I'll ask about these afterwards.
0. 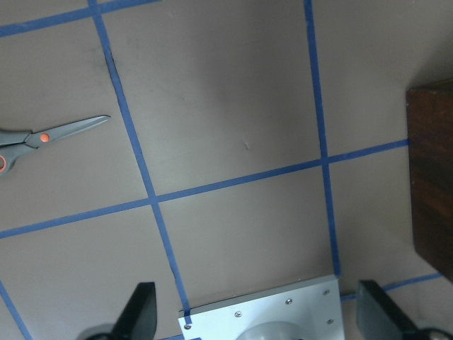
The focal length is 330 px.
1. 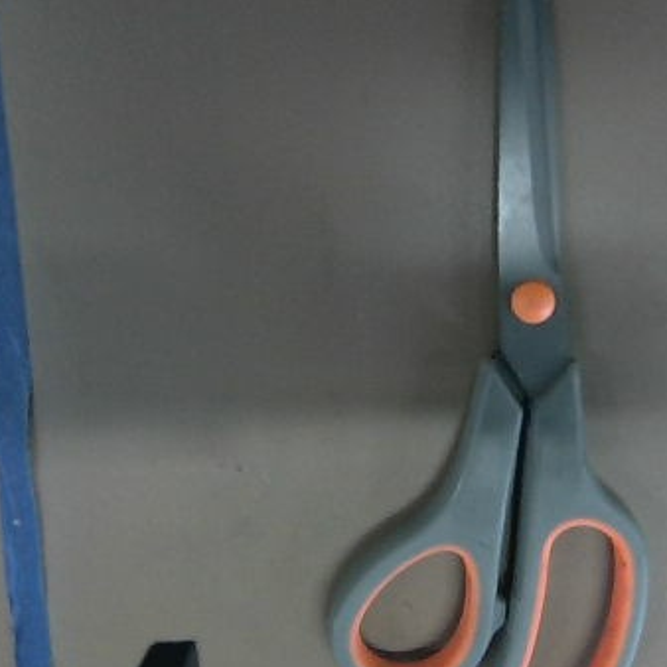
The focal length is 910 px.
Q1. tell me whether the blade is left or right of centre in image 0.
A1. left

